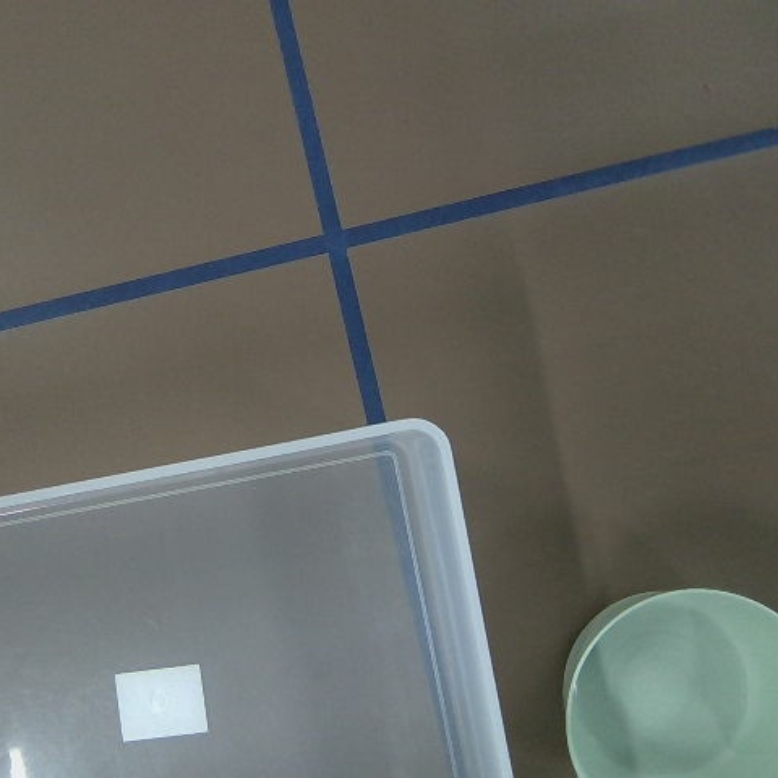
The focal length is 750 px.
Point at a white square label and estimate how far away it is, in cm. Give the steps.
Pixel: (159, 702)
Edge pixels: (119, 708), (203, 698)
Apparent size = √((203 − 119)² + (708 − 698)²) = 85 px
True size ≈ 4.4 cm
Depth = focal length × true size / apparent size = 750 × 4.4 / 85 = 38.8 cm
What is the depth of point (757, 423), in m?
0.380
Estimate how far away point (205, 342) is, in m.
0.397
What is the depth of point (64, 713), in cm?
39.2
